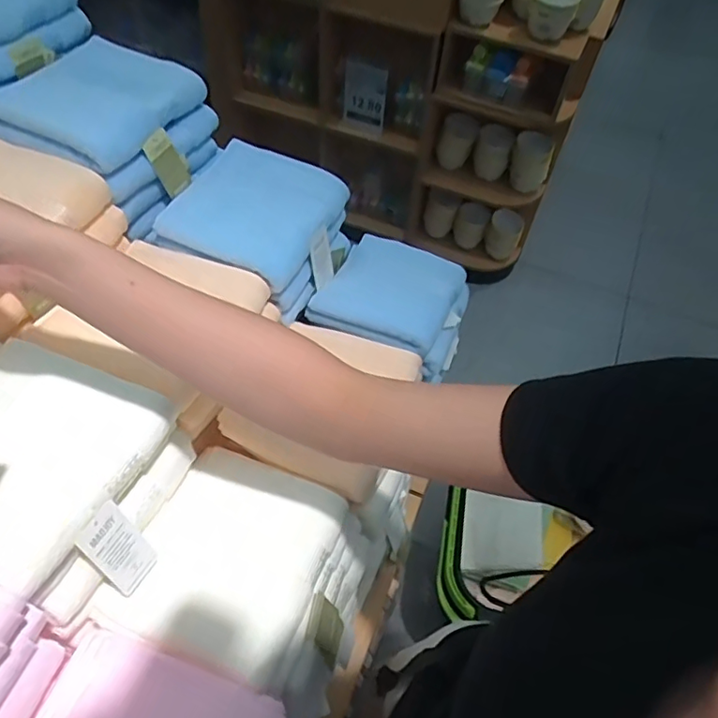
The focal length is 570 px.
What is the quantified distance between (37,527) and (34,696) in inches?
4.66

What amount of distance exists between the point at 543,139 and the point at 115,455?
1.677 metres

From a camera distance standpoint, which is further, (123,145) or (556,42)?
(556,42)

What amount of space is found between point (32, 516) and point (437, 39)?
58.03 inches

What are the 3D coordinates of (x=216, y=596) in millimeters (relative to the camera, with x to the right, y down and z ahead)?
(-120, 199, 473)

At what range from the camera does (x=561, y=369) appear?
2.446 meters

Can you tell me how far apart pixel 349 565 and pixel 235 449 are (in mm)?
165

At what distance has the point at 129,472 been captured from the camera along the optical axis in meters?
0.450

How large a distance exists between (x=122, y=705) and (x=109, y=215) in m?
0.462

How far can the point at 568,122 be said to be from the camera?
1.693 m

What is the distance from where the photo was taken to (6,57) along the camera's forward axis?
0.609m

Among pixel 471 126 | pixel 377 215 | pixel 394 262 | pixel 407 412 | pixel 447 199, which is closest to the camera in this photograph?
pixel 407 412

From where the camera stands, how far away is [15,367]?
485 millimetres

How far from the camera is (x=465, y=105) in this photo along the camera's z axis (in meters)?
1.624

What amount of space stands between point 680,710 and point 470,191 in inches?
70.80

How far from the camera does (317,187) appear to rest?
0.700 m

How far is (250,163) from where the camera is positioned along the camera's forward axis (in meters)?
0.704

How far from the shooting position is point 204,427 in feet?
1.795

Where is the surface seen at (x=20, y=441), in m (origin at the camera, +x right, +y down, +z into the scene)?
(-0.261, 0.064, 0.435)

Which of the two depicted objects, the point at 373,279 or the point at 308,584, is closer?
the point at 308,584

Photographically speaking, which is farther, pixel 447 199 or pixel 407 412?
pixel 447 199

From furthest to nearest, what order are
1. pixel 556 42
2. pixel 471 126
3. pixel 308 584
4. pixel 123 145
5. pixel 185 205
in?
pixel 471 126 → pixel 556 42 → pixel 185 205 → pixel 123 145 → pixel 308 584

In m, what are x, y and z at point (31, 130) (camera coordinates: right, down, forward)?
(-0.345, -0.240, 0.595)
